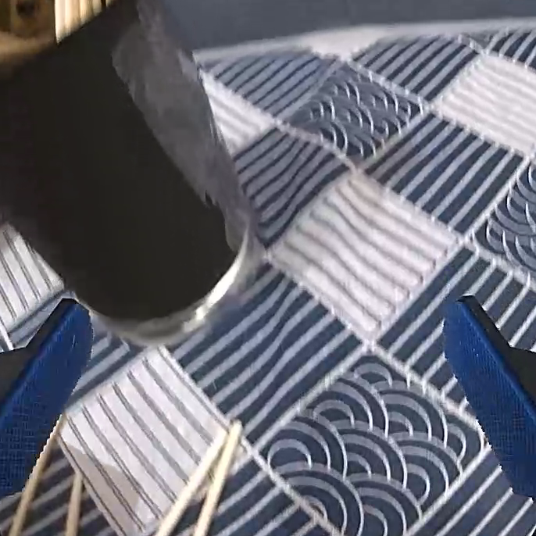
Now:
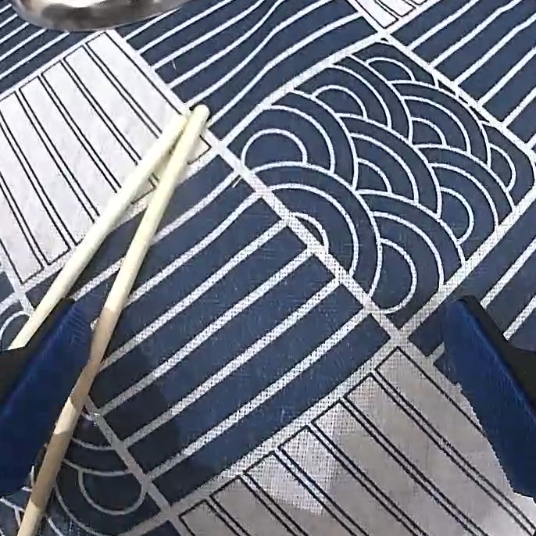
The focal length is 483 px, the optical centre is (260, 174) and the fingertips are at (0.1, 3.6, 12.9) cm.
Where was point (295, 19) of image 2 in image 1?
[300, 345]
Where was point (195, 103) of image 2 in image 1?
[233, 417]
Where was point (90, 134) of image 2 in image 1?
[160, 438]
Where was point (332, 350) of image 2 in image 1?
out of view
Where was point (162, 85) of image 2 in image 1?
[207, 402]
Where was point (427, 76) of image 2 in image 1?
[402, 379]
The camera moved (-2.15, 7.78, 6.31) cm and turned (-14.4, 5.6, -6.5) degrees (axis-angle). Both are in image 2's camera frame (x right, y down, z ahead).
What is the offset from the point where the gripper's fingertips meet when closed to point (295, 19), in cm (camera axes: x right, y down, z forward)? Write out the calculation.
Same point in image 1: (300, 345)
Lens distortion: too large to triangulate
Depth ≈ 16.9 cm
Right of the camera ≈ 1.3 cm
Down from the camera ≈ -5.6 cm
Offset = (right, down, depth) − fingertips = (1.3, -5.6, 16.9) − (0.1, 3.6, 12.9) = (1.2, -9.2, 4.0) cm
Between the fingers? no
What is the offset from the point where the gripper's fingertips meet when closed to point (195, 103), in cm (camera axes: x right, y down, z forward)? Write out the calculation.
Same point in image 1: (233, 417)
Lens distortion: too large to triangulate
Depth ≈ 15.4 cm
Right of the camera = (x − centre x) × depth / focal length = (195 − 260) × 15.4 / 483 = -2.1 cm
Down from the camera = (y − centre y) × depth / focal length = (103 − 174) × 15.4 / 483 = -2.3 cm
Offset = (right, down, depth) − fingertips = (-2.1, -2.3, 15.4) − (0.1, 3.6, 12.9) = (-2.2, -5.9, 2.5) cm
Between the fingers? no
